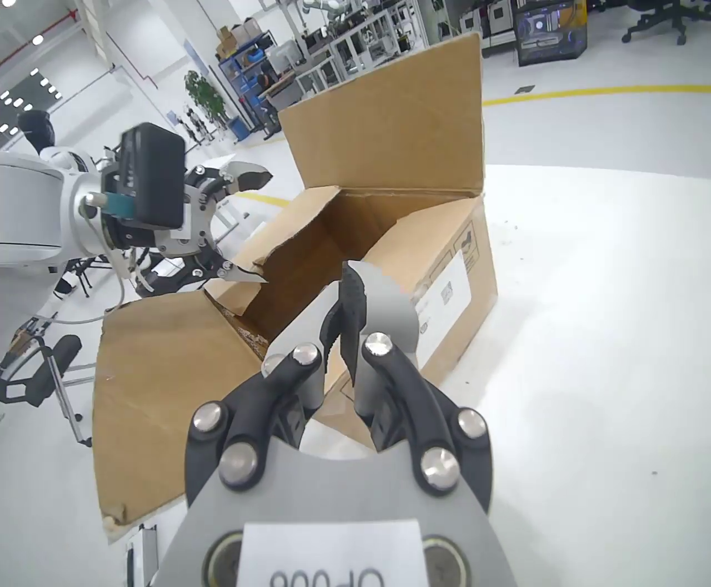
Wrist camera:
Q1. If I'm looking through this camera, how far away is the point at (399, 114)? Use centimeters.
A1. 24.9

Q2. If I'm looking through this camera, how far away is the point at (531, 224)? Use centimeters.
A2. 38.4

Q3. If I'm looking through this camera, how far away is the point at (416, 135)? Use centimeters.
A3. 25.0

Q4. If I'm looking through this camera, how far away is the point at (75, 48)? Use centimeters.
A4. 449.9

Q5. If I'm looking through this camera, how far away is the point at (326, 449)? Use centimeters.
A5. 30.9

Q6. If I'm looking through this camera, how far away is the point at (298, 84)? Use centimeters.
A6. 474.4

